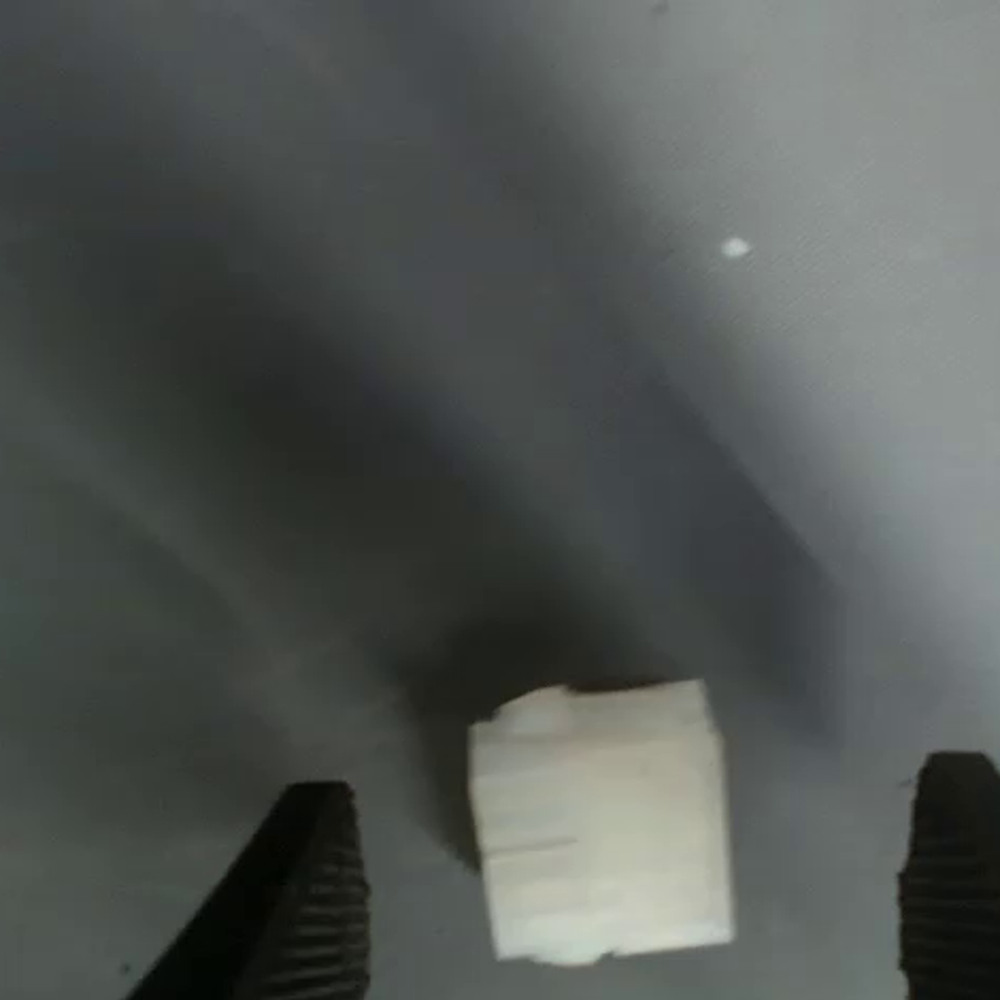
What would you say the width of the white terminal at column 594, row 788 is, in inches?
0.9 inches.

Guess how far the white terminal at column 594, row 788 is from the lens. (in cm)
12.2 centimeters.

